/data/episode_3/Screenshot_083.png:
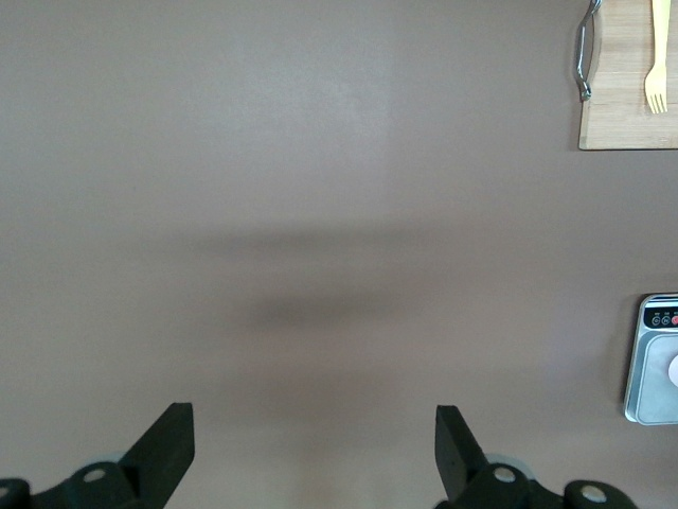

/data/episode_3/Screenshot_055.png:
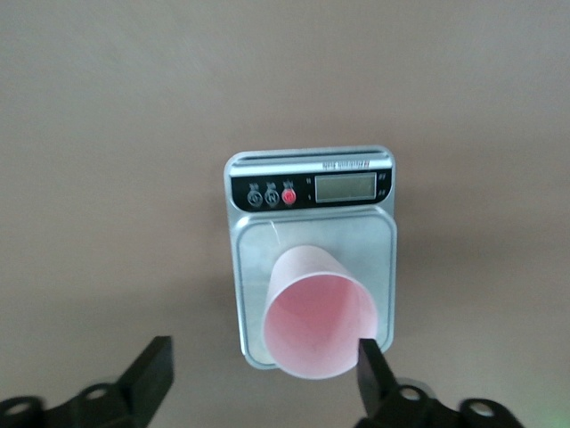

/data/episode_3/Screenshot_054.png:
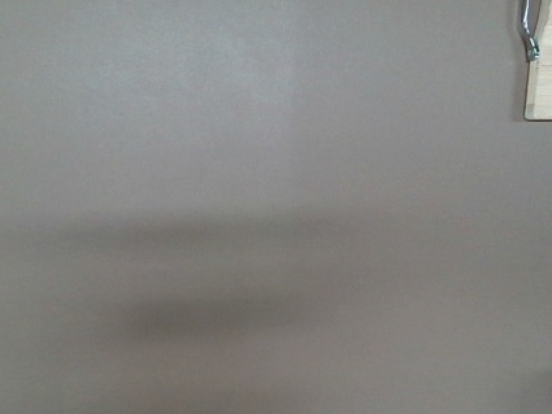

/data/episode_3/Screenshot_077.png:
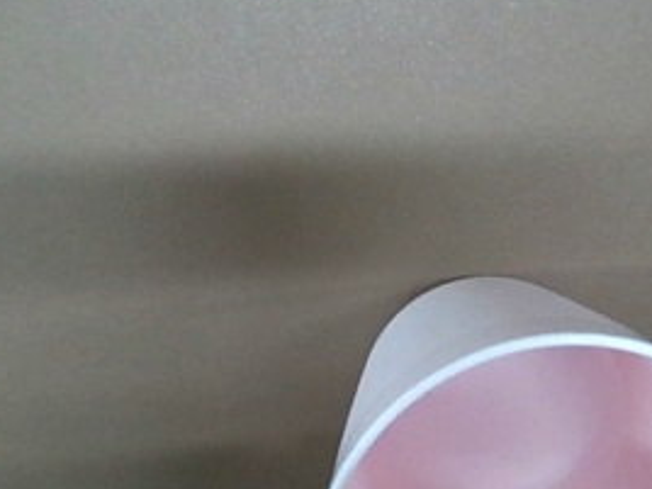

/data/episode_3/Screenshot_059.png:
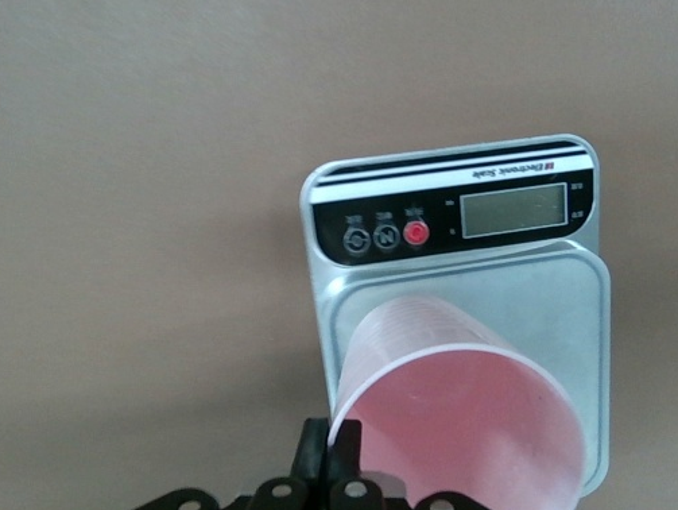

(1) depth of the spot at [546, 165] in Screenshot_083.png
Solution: About 535 millimetres.
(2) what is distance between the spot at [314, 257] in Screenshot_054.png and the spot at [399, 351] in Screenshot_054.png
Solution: Approximately 156 millimetres.
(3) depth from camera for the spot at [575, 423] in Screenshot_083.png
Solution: The camera is 633 millimetres from the spot at [575, 423] in Screenshot_083.png.
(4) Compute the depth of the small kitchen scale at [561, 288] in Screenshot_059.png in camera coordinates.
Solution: 253 millimetres, roughly.
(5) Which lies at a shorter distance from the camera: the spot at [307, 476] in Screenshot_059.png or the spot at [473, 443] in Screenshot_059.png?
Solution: It's the spot at [307, 476] in Screenshot_059.png.
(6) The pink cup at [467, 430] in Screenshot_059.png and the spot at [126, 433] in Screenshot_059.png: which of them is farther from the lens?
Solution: Looks like the spot at [126, 433] in Screenshot_059.png.
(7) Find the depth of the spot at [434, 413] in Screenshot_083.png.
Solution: It's roughly 612 millimetres from the lens.
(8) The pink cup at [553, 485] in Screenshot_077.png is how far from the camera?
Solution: It's about 199 millimetres away.
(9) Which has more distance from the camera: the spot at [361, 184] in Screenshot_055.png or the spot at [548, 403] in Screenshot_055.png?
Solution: The more distant is the spot at [548, 403] in Screenshot_055.png.
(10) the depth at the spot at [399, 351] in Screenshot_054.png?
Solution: 592 millimetres, roughly.
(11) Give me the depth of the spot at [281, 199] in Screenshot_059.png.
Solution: Roughly 265 millimetres from the viewpoint.
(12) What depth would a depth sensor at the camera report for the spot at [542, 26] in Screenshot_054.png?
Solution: It's about 554 millimetres away.
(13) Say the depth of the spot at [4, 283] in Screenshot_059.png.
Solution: About 266 millimetres.
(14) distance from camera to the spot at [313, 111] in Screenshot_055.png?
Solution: I'd estimate 302 millimetres.
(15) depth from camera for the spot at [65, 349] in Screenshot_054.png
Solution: I'd say 534 millimetres.
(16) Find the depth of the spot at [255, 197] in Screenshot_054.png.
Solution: The depth is 542 millimetres.
